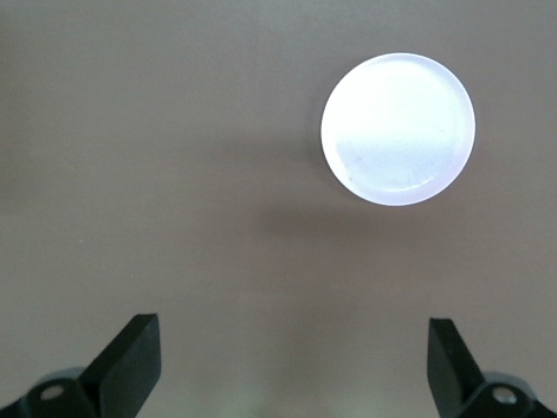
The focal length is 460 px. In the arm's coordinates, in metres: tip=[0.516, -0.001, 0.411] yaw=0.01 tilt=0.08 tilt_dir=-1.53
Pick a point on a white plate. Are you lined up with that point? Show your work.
White plate: at (397, 128)
Where the gripper would land: (314, 144)
Gap right in the picture ≈ 0.102 m
Gap up in the picture ≈ 0.019 m
Picture right, in the arm's axes = (cos(yaw), sin(yaw)) = (cos(0.01), sin(0.01)) = (1.000, 0.010)
Picture up, in the arm's axes = (-sin(yaw), cos(yaw)) = (-0.010, 1.000)
Move = gap right × picture right + gap up × picture up = 0.102 × (1.000, 0.010) + 0.019 × (-0.010, 1.000) = (0.102, 0.020) m
Goal = tip + move = (0.516, -0.001) + (0.102, 0.020) = (0.618, 0.019) m
Distance to move = √(0.102² + 0.020²) = 0.104 m
Lined up (within 0.02 m)? 0.104 ≥ 0.02, so no
